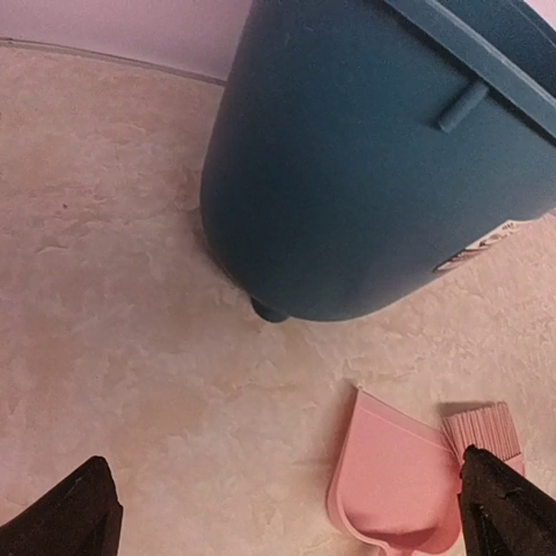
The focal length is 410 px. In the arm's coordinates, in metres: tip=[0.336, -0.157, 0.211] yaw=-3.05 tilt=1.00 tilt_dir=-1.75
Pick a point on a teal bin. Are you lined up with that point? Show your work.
Teal bin: at (387, 130)
Where the gripper would land if it went straight down: (177, 478)
Error right in the picture ≈ 0.035 m
Error up in the picture ≈ 0.118 m
Picture right, in the arm's axes = (cos(yaw), sin(yaw)) = (cos(-3.05), sin(-3.05)) = (-0.996, -0.091)
Picture up, in the arm's axes = (-sin(yaw), cos(yaw)) = (0.091, -0.996)
Move = error right · picture right + error up · picture up = 0.035 · (-0.996, -0.091) + 0.118 · (0.091, -0.996) = (-0.024, -0.121) m
Target = tip + move = (0.336, -0.157) + (-0.024, -0.121) = (0.312, -0.278) m
Distance to move = √((-0.024)² + (-0.121)²) = 0.123 m
Lined up (within 0.02 m)? 0.123 ≥ 0.02, so no
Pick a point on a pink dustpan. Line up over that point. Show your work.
Pink dustpan: at (394, 487)
Where the gripper would land if it went straight down: (177, 478)
Error right in the picture ≈ 0.184 m
Error up in the picture ≈ -0.012 m
Picture right, in the arm's axes = (cos(yaw), sin(yaw)) = (cos(-3.05), sin(-3.05)) = (-0.996, -0.091)
Picture up, in the arm's axes = (-sin(yaw), cos(yaw)) = (0.091, -0.996)
Move = error right · picture right + error up · picture up = 0.184 · (-0.996, -0.091) + (-0.012) · (0.091, -0.996) = (-0.184, -0.005) m
Target = tip + move = (0.336, -0.157) + (-0.184, -0.005) = (0.152, -0.162) m
Distance to move = √((-0.184)² + (-0.005)²) = 0.184 m
Lined up before moving (within 0.02 m)? 0.184 ≥ 0.02, so no
